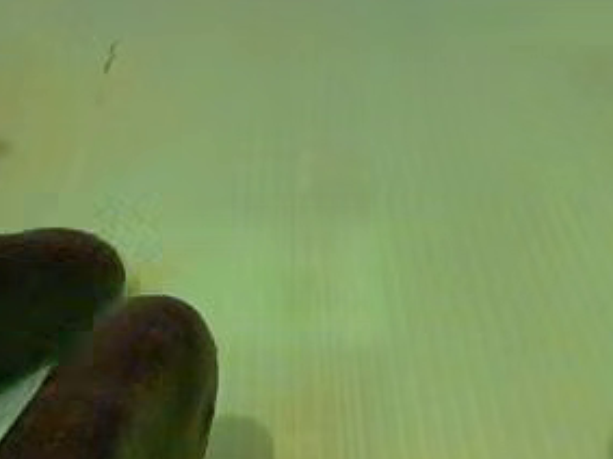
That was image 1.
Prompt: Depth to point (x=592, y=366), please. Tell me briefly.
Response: Around 12.8 cm.

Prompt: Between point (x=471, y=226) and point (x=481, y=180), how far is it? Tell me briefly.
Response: Approximately 1.6 cm.

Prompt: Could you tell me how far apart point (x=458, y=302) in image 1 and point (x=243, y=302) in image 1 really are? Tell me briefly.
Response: About 3.7 cm, straight-line.

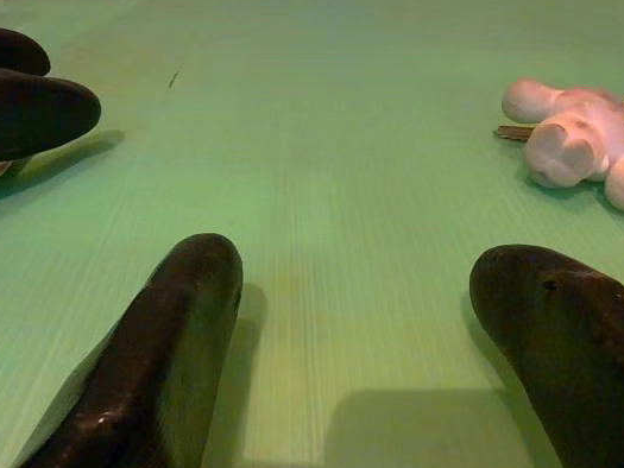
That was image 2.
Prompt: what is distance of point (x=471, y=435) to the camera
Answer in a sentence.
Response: Point (x=471, y=435) sits about 9.0 cm away.

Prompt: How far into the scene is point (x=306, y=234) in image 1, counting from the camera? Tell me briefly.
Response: Approximately 16.6 cm.

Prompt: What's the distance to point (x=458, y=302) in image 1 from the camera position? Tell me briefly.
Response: Approximately 14.4 cm.

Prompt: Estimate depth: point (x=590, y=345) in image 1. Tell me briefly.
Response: About 13.2 cm.

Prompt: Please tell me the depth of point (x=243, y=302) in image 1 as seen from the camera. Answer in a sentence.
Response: It's 15.1 cm away.

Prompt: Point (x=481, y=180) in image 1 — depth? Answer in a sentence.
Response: Its depth is about 17.5 cm.

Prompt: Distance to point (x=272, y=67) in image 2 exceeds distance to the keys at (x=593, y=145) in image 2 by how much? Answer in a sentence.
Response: That's about 11.3 cm.

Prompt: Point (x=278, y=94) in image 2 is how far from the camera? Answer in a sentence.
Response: It's about 21.9 cm away.

